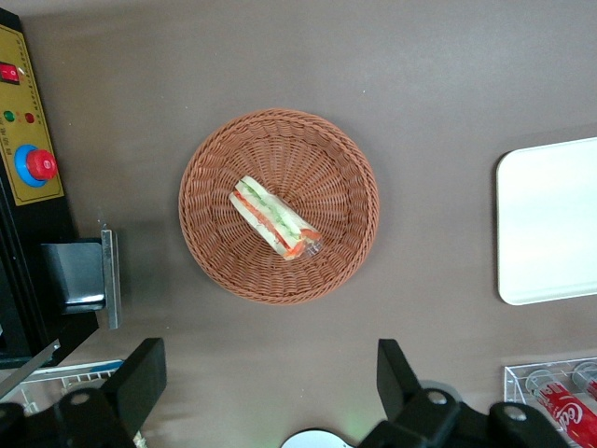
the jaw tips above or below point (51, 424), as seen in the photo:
above
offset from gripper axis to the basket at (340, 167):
7.3 centimeters right, 8.0 centimeters up
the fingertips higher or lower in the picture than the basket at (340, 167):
lower
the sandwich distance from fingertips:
33.2 centimeters
